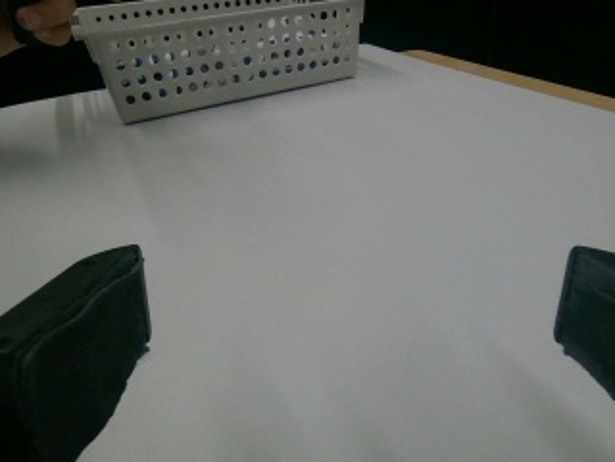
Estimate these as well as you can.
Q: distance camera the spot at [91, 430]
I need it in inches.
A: 2.7 inches
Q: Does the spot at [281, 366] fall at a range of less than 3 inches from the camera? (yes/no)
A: No
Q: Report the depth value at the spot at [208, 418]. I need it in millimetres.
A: 146 millimetres
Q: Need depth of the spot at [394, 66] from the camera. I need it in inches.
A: 20.4 inches
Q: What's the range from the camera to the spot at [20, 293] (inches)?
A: 8.2 inches
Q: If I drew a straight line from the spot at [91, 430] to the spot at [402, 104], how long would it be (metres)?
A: 0.390 metres
